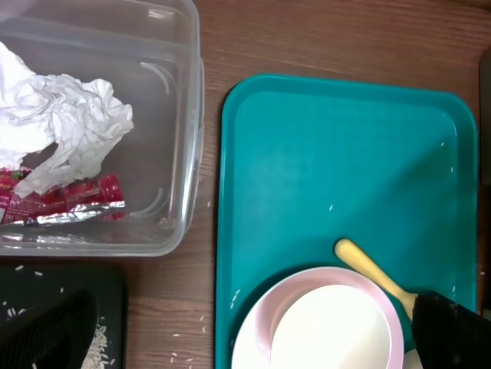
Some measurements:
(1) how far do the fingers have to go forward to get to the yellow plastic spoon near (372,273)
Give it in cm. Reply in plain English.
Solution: The fingertips would come level with the yellow plastic spoon near (372,273) after a forward move of 21.4 cm.
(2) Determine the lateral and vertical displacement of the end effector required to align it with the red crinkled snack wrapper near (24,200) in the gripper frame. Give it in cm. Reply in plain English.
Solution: The sideways and vertical offset from the gripper's axis to the red crinkled snack wrapper near (24,200) is 18.6 cm left and 5.5 cm down.
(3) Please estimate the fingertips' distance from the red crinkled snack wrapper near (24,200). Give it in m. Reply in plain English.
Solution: From the end effector fingertips to the red crinkled snack wrapper near (24,200) it is 0.252 m.
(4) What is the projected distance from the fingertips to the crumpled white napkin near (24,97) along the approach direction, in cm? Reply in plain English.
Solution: The remaining forward travel before the fingers are even with the crumpled white napkin near (24,97) is 20.3 cm.
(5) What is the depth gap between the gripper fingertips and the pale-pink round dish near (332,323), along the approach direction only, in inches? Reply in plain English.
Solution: Projected onto the approach axis, the distance from the fingertips to the pale-pink round dish near (332,323) comes to 7.2 in.
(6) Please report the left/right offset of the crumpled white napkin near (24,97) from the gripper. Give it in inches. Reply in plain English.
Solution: Centering the tool tip on the crumpled white napkin near (24,97) calls for a sideways translation of 7.5 in left.
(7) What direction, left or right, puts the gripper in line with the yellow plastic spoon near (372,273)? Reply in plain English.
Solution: Compared with the jaws, the yellow plastic spoon near (372,273) is off to the right.
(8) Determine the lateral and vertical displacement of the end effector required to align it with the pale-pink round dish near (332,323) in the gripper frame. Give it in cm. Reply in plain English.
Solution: The alignment correction needed for the pale-pink round dish near (332,323) in the gripper frame is 8.2 cm right and 21.6 cm down.
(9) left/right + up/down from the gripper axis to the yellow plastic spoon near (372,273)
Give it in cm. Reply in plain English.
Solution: The alignment correction needed for the yellow plastic spoon near (372,273) in the gripper's own frame is 12.8 cm right and 17.4 cm down.
